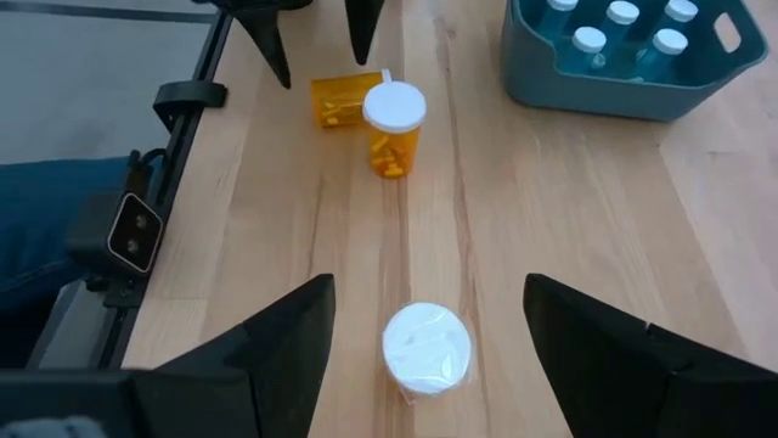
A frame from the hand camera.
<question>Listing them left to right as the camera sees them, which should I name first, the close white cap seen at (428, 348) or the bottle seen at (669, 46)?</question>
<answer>The close white cap</answer>
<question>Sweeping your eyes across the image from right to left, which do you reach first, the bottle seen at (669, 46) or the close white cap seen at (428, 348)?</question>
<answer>The bottle</answer>
